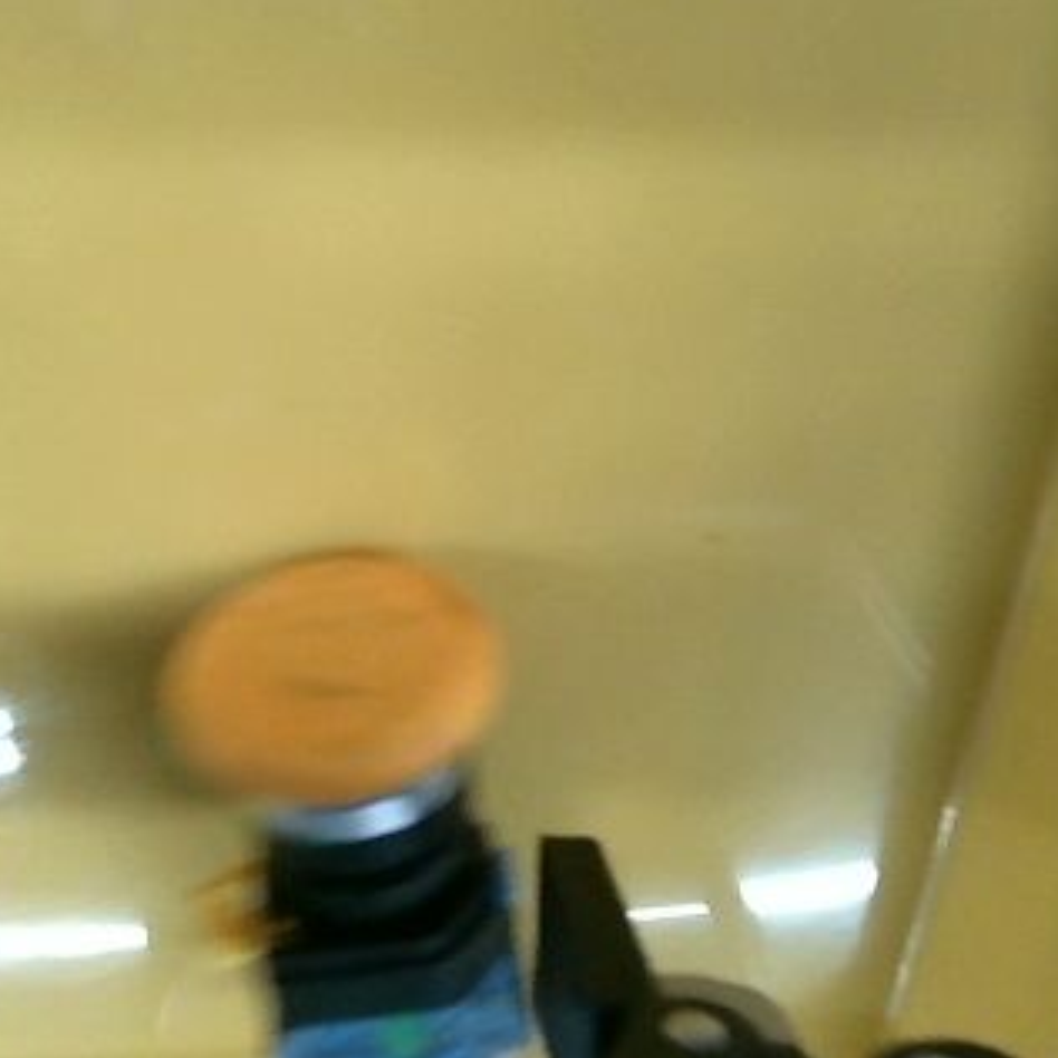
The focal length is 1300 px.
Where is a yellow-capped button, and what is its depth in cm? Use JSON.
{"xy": [343, 708], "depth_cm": 15.4}
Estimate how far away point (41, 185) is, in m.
0.144
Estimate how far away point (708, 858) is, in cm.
20.0
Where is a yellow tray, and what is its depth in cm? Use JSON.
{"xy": [286, 118], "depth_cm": 14.2}
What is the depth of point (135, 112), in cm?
14.1
